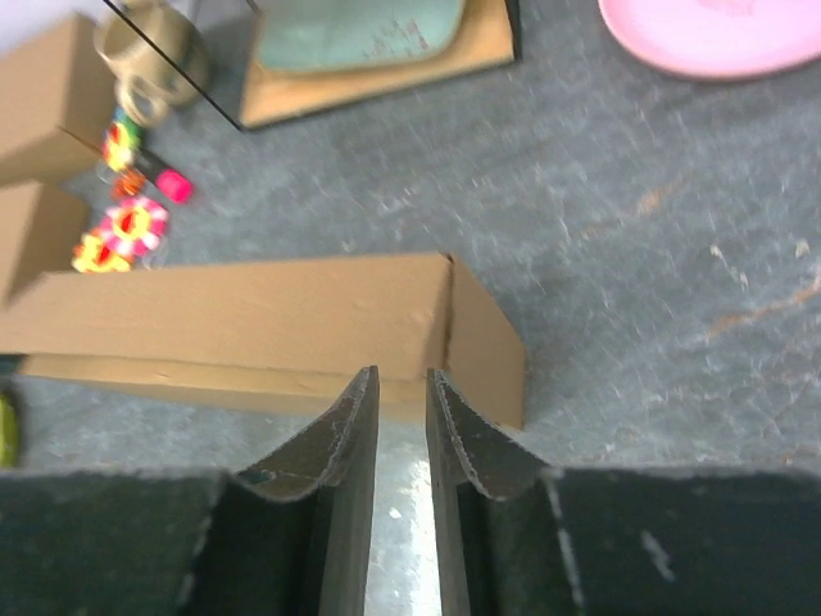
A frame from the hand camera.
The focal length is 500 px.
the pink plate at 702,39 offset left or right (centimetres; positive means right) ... +23
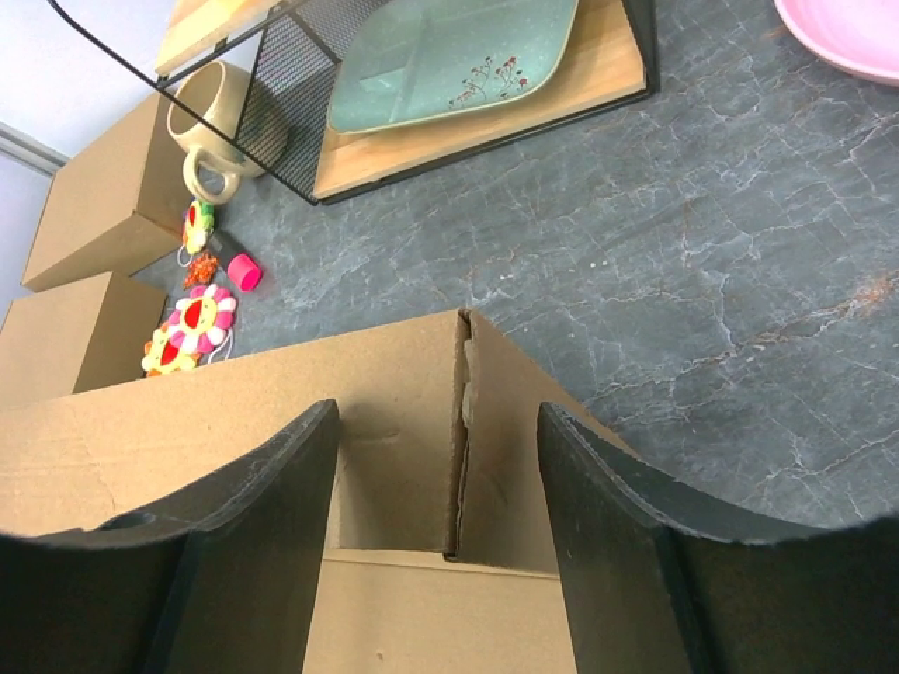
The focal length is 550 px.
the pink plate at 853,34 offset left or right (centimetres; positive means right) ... +21
